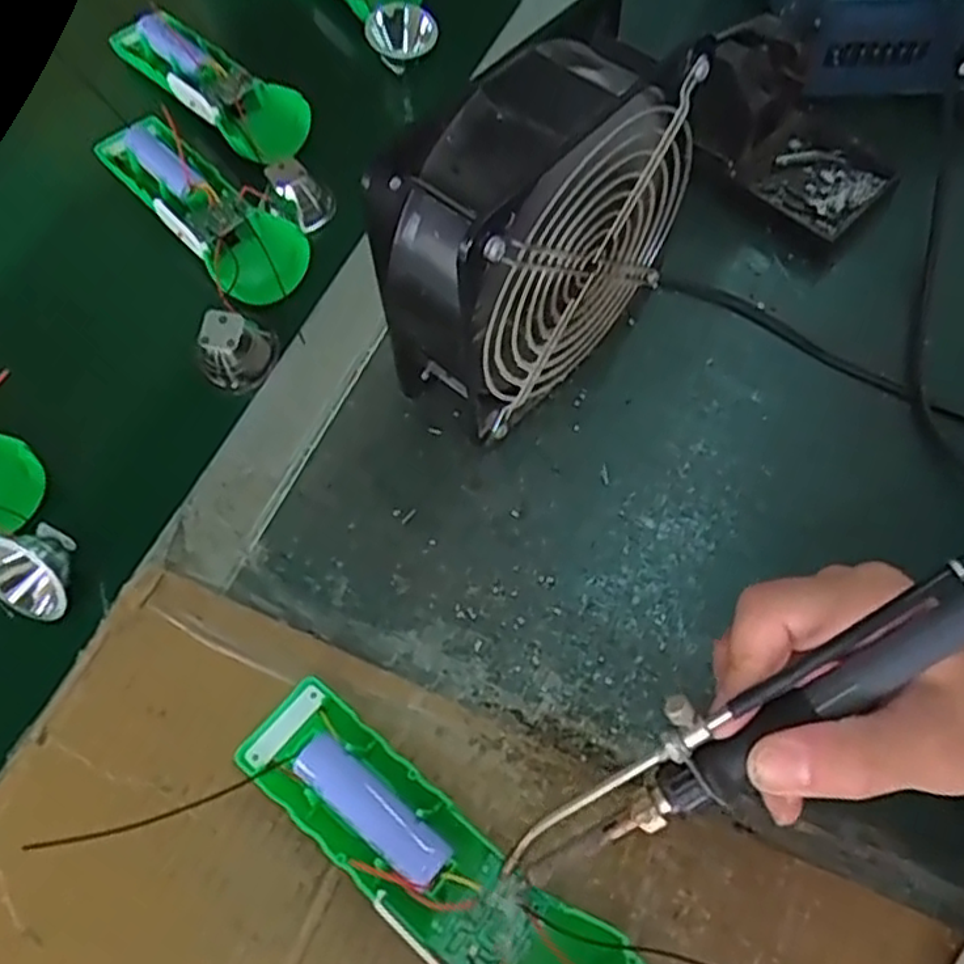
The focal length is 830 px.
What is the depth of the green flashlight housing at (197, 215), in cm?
45.2
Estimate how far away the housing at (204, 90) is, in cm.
47.9
